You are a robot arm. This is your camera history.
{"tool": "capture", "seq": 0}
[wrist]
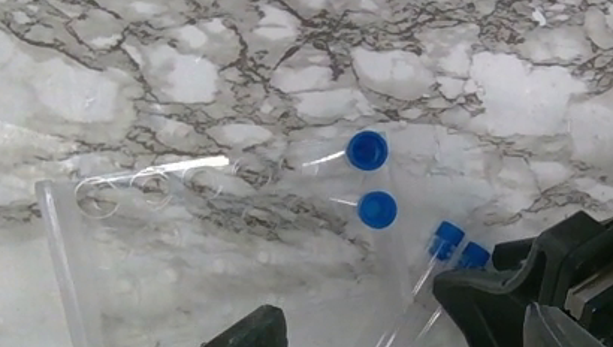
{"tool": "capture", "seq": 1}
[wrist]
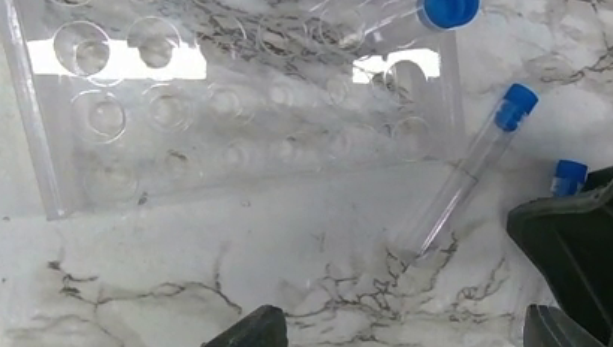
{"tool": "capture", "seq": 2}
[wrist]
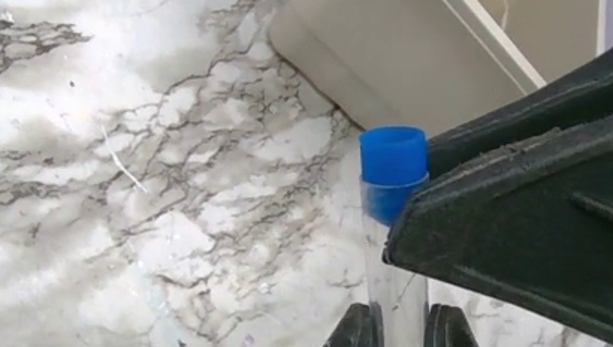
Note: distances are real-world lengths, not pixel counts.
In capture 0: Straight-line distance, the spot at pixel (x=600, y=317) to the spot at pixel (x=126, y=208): twenty centimetres.
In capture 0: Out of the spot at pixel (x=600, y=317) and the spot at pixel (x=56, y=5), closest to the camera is the spot at pixel (x=600, y=317).
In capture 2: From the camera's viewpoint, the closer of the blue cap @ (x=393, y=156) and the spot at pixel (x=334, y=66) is the blue cap @ (x=393, y=156).
